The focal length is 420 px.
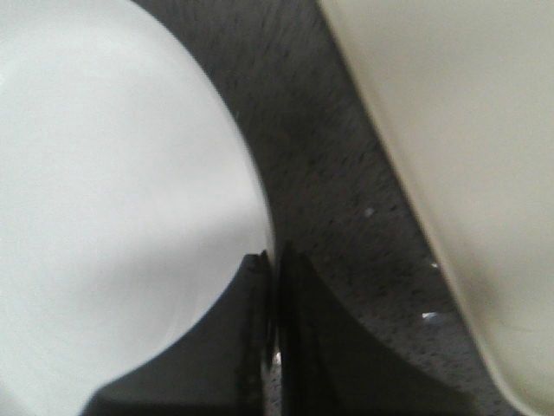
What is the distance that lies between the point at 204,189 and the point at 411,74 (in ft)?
0.321

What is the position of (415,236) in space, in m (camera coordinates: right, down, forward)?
(0.057, 0.020, 0.178)

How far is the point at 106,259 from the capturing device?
0.570ft

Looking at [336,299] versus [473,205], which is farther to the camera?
[473,205]

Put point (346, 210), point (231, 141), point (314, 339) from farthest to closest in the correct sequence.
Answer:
1. point (346, 210)
2. point (231, 141)
3. point (314, 339)

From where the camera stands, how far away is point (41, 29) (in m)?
0.168

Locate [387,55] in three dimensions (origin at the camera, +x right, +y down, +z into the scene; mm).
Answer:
(47, -56, 182)

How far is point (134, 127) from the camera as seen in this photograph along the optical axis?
0.550 ft

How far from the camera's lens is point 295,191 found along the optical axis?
0.191 meters

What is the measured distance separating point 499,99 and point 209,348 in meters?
0.154

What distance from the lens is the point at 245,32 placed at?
200 mm

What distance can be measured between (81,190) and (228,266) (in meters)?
0.068

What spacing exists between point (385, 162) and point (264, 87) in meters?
0.065

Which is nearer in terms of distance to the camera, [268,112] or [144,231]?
[144,231]

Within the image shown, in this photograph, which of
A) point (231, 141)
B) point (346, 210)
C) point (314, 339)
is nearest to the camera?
point (314, 339)

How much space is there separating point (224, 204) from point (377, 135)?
0.072 meters

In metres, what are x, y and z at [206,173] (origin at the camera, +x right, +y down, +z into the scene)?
(-0.028, -0.006, 0.165)

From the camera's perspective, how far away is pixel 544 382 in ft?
0.530

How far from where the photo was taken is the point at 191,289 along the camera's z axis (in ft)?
0.548

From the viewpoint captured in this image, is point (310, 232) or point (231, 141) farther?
point (310, 232)

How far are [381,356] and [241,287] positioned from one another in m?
0.039

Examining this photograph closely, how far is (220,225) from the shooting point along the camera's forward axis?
0.164 meters

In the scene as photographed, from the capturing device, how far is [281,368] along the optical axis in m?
0.097
